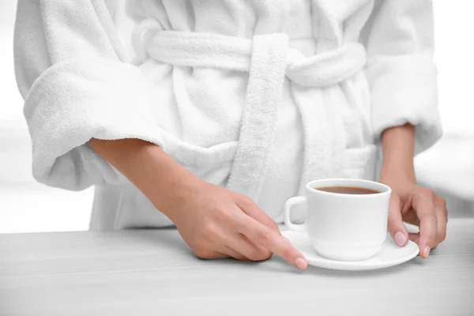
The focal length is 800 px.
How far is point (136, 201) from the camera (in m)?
0.991
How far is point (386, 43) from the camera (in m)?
1.086
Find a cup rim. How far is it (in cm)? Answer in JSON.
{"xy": [349, 182], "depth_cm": 83.3}
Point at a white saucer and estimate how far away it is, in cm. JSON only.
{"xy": [371, 264], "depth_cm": 78.1}
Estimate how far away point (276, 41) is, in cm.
94.9
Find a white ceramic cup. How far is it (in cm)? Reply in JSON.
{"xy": [343, 219], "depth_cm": 77.3}
